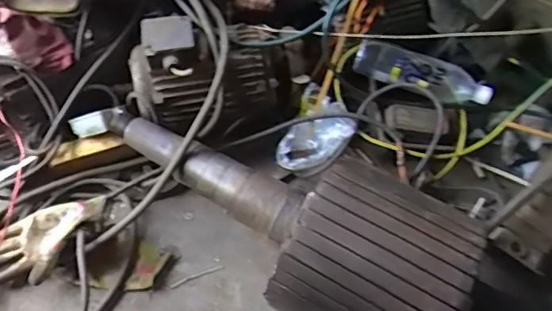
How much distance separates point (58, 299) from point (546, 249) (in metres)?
0.74

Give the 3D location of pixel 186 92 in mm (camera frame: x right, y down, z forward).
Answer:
(-149, -106, 824)

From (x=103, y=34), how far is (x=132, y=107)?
0.16 m

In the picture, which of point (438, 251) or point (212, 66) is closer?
point (438, 251)

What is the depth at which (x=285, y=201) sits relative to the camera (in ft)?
2.28

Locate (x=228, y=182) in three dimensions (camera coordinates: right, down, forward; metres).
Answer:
(-0.069, 0.040, 0.724)

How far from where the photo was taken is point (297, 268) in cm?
59.7

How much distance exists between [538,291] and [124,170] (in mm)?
695

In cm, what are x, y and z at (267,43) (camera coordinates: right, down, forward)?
(-1.4, -19.2, 84.4)

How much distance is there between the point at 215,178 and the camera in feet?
2.40

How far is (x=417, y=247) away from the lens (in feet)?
1.88

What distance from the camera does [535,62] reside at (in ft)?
2.93

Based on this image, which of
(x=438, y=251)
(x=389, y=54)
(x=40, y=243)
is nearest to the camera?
(x=438, y=251)

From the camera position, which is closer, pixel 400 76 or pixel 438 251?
pixel 438 251

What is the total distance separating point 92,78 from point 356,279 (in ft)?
2.03

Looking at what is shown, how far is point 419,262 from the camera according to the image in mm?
565

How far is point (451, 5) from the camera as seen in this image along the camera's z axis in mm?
839

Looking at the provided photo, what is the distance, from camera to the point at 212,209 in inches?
33.92

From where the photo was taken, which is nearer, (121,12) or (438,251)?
(438,251)

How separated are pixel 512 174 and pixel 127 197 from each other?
26.91 inches

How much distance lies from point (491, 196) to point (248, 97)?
0.45m

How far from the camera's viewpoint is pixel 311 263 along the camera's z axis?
23.20 inches

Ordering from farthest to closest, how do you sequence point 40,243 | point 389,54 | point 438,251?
point 389,54
point 40,243
point 438,251
